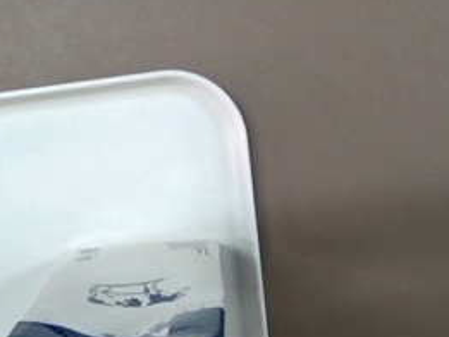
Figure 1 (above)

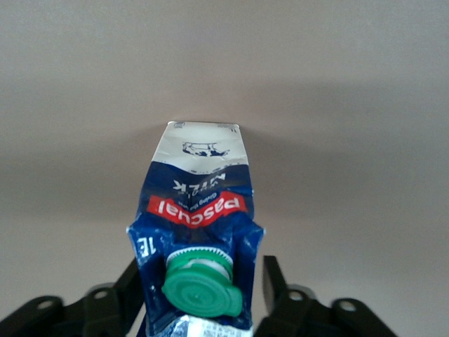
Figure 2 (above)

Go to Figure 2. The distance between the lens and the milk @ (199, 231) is 12.6 cm.
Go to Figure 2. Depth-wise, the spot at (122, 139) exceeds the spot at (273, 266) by 15.0 cm.
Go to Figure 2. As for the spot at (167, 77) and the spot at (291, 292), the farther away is the spot at (167, 77).
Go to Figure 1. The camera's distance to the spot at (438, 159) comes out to 32.2 cm.
